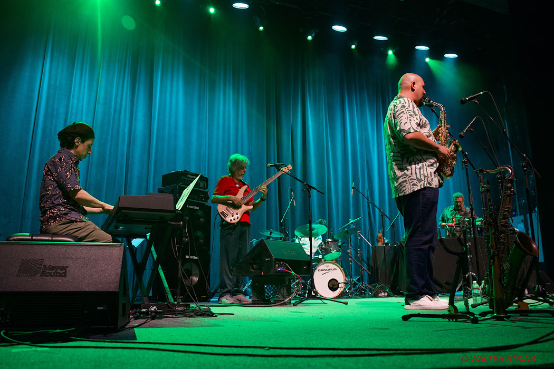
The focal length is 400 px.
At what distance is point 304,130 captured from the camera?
749 cm

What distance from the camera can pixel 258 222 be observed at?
660cm

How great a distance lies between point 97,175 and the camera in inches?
221

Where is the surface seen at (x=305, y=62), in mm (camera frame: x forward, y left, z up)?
(7715, -551, 2372)

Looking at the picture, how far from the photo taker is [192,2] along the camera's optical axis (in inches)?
266

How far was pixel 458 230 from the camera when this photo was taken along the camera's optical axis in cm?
609

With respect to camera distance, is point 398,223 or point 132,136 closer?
point 132,136

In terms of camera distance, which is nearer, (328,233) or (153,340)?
(153,340)

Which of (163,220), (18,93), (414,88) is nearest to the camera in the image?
(163,220)

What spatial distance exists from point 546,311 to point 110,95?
592 cm

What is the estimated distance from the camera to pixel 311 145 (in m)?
7.34

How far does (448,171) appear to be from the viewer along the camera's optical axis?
118 inches

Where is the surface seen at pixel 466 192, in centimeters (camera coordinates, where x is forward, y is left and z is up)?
(871, -417, -18)

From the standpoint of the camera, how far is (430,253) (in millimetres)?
2781

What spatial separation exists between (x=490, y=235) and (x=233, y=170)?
3.10 metres

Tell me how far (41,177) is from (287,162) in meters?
3.81

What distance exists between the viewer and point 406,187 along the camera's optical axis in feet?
9.48

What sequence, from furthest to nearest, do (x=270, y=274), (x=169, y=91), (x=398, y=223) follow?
1. (x=398, y=223)
2. (x=169, y=91)
3. (x=270, y=274)

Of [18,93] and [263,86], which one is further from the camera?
[263,86]

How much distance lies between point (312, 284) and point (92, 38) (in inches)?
193

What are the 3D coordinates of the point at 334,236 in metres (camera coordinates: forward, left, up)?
(6.32, -0.91, -0.84)

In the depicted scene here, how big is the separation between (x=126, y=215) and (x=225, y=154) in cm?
437

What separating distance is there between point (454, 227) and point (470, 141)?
10.7 ft
